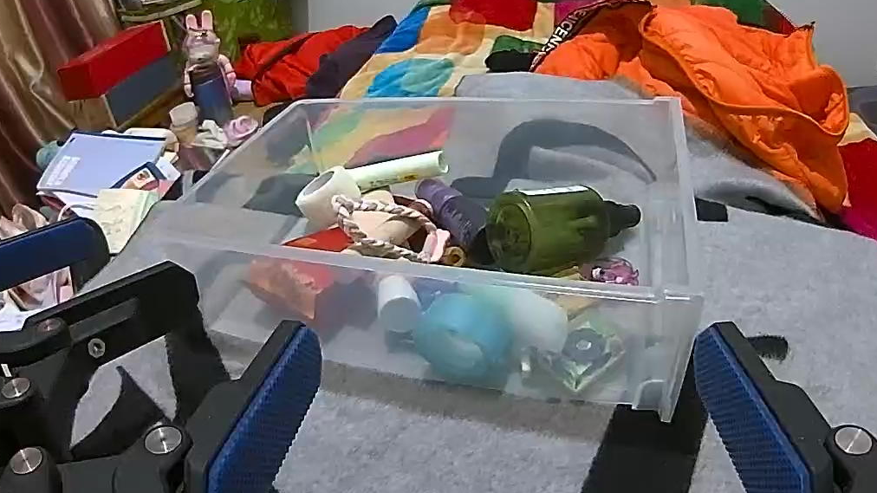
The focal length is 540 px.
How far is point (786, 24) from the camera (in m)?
0.811
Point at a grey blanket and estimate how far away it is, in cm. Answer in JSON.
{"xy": [480, 473], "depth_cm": 19.1}
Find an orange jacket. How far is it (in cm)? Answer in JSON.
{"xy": [757, 83], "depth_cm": 53.5}
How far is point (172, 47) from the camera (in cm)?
119.8
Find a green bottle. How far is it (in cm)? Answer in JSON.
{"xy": [541, 230], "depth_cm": 24.9}
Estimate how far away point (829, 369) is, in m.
0.207
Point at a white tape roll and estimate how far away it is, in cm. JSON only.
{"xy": [328, 191], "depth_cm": 32.8}
